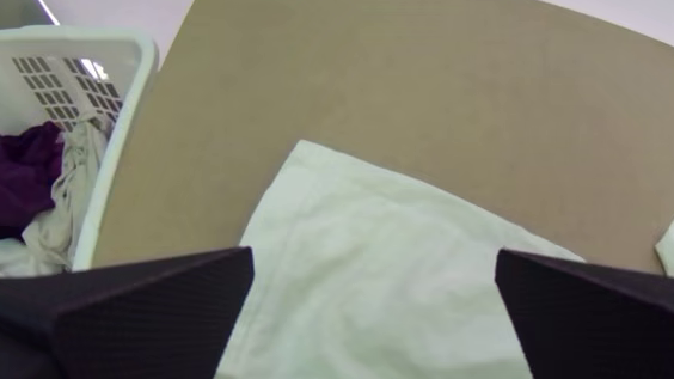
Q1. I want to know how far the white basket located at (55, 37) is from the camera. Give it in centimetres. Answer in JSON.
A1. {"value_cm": 40.7}

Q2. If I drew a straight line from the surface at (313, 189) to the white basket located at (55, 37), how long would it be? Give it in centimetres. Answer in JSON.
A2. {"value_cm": 40.1}

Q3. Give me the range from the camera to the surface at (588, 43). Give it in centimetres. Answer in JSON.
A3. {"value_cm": 39.7}

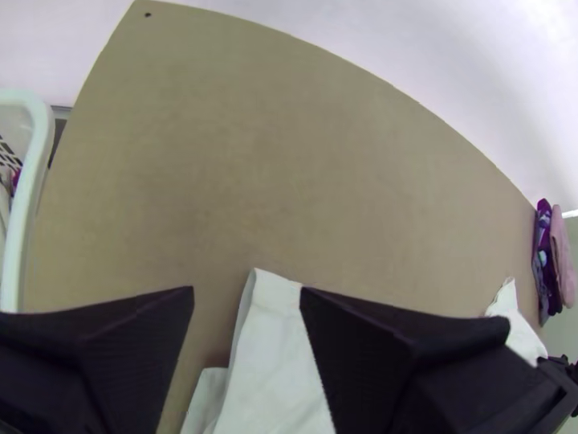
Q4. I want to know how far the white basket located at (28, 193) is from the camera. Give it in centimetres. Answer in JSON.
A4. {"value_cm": 13.9}

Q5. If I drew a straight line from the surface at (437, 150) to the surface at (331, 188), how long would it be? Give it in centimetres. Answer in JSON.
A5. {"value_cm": 19.7}

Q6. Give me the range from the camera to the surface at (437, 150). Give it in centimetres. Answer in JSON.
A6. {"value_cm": 32.7}

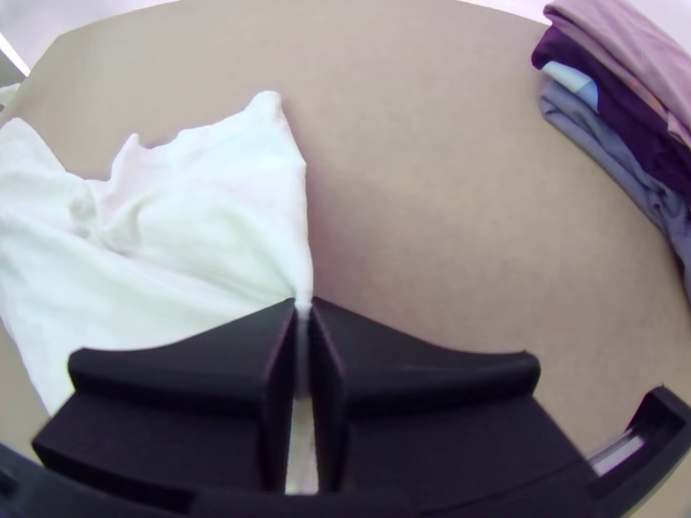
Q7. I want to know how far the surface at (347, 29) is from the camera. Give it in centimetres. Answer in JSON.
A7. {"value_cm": 26.7}

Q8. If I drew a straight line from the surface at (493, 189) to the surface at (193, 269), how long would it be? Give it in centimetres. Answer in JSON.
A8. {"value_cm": 20.5}

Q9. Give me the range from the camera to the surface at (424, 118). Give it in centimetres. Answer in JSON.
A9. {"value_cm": 23.1}

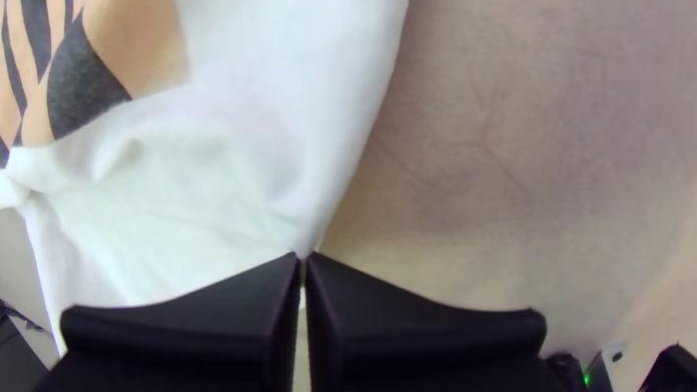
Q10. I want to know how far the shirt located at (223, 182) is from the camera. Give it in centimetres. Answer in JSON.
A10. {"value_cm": 11.4}

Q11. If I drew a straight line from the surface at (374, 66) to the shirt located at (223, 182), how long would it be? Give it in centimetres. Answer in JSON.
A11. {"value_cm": 6.4}

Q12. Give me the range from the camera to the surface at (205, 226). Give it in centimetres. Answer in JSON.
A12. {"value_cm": 12.6}

